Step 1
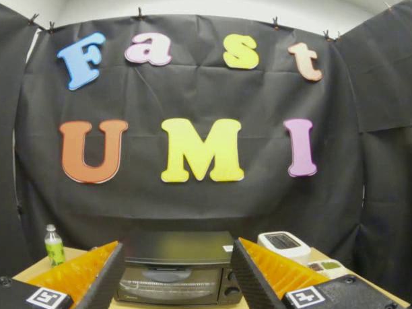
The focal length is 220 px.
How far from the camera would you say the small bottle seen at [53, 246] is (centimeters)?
Roughly 50.4 centimeters
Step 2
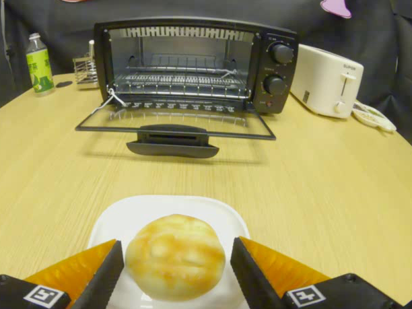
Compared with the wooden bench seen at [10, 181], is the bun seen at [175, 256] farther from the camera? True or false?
False
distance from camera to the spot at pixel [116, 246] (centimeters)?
Roughly 12.6 centimeters
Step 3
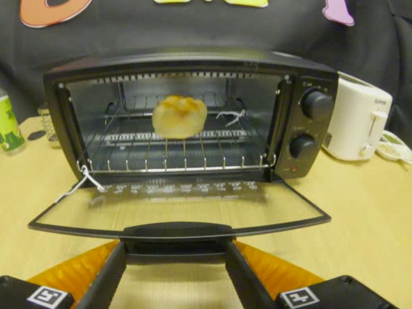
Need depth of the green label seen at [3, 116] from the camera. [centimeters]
Roughly 29.9 centimeters
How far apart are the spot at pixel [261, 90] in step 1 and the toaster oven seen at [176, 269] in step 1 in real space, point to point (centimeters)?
Roughly 97.1 centimeters
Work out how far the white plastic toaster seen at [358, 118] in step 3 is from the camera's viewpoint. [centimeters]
Roughly 30.9 centimeters
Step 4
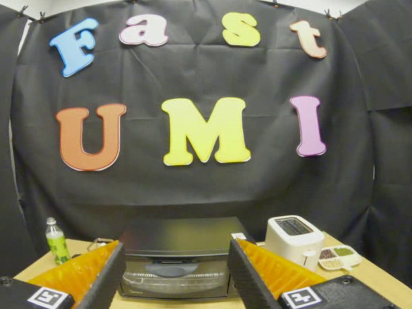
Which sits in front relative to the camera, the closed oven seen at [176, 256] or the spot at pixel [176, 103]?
The closed oven seen at [176, 256]
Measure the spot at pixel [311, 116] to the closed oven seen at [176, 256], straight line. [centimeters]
Roughly 85.4 centimeters
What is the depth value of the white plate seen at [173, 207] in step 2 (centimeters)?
Roughly 20.7 centimeters
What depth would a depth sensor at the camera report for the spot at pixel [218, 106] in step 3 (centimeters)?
Roughly 43.9 centimeters
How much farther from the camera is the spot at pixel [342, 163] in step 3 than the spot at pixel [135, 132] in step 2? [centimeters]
12.2 centimeters
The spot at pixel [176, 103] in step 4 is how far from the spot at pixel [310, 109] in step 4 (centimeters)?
Roughly 59.8 centimeters
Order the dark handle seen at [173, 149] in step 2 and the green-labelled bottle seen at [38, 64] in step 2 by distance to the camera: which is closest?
The dark handle
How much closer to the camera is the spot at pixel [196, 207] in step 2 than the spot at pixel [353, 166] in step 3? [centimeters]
15.5 centimeters
